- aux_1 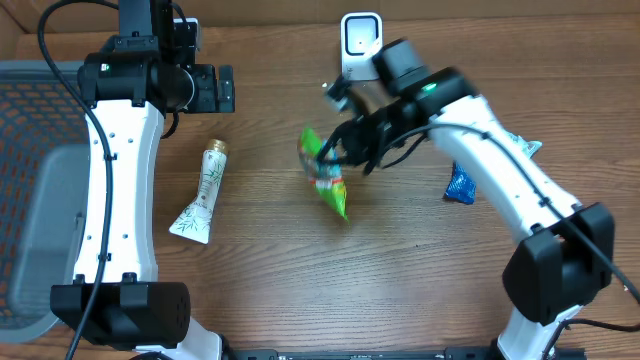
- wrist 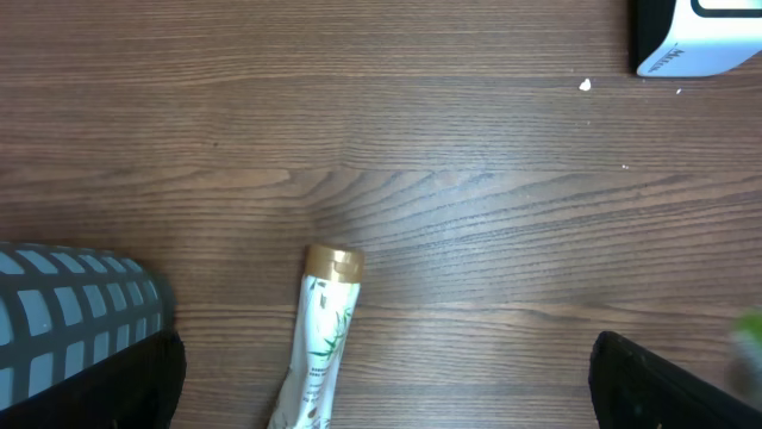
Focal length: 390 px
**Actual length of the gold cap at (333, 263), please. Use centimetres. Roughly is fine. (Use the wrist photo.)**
Roughly 5 cm

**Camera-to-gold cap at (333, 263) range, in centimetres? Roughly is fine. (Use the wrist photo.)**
Roughly 30 cm

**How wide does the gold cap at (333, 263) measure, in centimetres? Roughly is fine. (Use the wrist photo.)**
Roughly 3 cm

